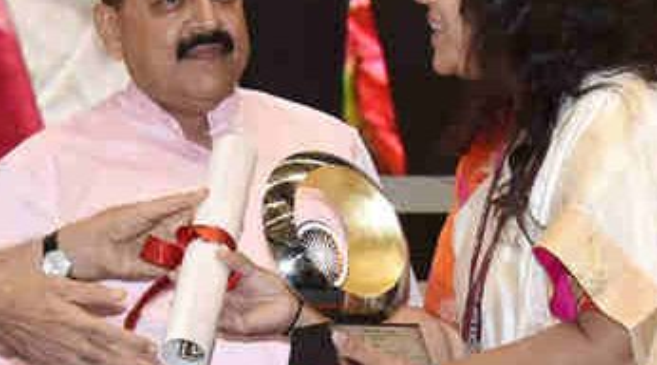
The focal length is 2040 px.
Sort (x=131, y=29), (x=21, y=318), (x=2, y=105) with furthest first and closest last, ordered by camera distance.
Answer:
(x=2, y=105), (x=131, y=29), (x=21, y=318)

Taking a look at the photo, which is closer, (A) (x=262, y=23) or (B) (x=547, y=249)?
(B) (x=547, y=249)

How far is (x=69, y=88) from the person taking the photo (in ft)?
16.1

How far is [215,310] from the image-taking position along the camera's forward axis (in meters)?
2.54

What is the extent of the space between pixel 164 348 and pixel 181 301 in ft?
0.21

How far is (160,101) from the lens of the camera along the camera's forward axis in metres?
3.38

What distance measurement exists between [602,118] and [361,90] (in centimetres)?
254

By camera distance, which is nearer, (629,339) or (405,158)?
(629,339)

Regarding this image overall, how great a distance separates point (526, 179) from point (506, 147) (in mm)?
130

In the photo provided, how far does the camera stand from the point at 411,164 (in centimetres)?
516

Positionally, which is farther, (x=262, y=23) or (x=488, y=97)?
(x=262, y=23)

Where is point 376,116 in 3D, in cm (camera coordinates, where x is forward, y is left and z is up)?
(515, -12, 16)

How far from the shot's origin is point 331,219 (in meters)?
2.92

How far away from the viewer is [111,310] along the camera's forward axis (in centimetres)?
287

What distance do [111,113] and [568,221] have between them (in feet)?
3.55

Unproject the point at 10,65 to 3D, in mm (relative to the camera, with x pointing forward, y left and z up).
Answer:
(4869, 762, 281)

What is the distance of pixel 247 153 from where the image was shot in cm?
270

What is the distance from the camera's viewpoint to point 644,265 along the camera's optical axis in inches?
99.9

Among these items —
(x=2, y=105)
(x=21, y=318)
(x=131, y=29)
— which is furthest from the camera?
(x=2, y=105)

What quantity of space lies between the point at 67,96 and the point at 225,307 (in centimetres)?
208

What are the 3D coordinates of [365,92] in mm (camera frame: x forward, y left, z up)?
(5124, -92, 225)

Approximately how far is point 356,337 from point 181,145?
2.40 feet

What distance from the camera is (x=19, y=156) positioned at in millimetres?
3312
